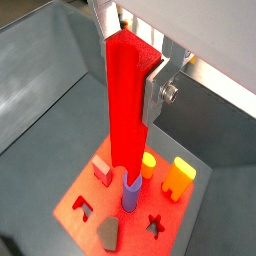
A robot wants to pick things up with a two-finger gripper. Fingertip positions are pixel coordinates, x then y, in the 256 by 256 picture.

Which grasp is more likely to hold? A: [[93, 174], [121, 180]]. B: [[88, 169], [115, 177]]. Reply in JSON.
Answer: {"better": "B", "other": "blocked"}

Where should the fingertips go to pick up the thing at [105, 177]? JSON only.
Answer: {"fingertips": [[102, 151], [102, 197]]}

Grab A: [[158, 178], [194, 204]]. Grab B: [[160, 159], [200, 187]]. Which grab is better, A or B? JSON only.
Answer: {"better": "B", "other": "slips"}

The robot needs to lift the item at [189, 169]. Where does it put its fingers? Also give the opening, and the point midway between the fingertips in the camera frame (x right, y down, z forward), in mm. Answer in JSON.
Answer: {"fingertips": [[161, 166], [197, 186]], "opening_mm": 72, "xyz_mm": [105, 70, 301]}

